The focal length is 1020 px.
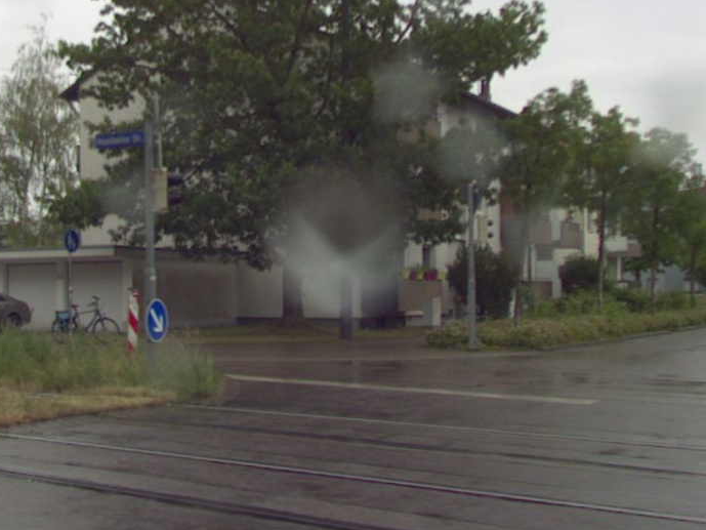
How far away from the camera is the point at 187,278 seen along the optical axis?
107ft

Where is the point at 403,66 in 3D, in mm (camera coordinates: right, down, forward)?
(1242, -5014, 27182)

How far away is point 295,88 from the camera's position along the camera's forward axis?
24018 millimetres

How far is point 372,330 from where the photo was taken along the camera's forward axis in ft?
117

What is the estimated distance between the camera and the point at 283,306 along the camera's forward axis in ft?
98.5

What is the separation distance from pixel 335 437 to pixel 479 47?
16.4 meters

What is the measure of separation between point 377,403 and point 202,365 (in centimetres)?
229

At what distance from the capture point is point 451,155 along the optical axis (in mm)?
27803

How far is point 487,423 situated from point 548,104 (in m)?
17.5

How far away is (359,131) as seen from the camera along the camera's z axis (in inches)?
1089

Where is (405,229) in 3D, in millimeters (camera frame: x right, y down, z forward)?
(1466, -1035, 30941)

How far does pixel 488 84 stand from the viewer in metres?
28.5

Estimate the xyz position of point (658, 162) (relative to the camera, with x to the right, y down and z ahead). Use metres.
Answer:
(9.51, -3.17, 34.84)

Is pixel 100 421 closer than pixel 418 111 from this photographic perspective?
Yes

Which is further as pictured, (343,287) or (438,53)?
(343,287)

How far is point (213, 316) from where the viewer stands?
112 ft

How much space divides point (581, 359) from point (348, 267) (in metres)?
6.53

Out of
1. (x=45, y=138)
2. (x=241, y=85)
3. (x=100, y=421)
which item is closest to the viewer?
(x=100, y=421)

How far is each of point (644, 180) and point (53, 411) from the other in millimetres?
27160

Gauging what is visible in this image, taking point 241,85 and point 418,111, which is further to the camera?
point 418,111

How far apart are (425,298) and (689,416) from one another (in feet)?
80.6

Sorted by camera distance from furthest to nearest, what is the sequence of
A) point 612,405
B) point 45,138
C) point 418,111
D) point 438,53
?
point 45,138 > point 418,111 > point 438,53 > point 612,405

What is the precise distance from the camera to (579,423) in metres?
11.0
